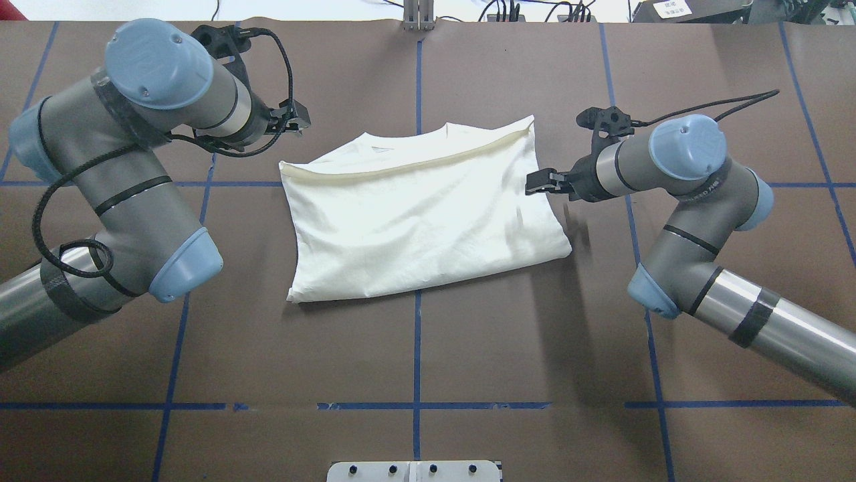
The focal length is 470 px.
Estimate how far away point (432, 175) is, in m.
0.90
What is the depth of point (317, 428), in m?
0.74
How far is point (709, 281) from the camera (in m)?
0.59
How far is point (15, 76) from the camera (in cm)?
97.7
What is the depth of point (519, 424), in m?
0.75
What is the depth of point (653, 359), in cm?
78.7
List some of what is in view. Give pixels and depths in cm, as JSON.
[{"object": "black cables on back desk", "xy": [503, 8], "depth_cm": 113.8}]
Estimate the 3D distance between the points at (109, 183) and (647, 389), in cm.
79.2
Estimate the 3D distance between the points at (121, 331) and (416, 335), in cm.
49.9
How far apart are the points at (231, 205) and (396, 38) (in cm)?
50.1
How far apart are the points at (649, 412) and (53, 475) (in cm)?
93.0
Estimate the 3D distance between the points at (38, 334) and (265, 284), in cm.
39.1
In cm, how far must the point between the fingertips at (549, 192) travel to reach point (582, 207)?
8.7
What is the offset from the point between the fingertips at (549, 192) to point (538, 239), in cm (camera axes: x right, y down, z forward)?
-2.5, 8.6, -1.8
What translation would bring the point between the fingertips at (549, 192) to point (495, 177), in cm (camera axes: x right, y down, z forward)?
-9.4, -3.1, 3.0
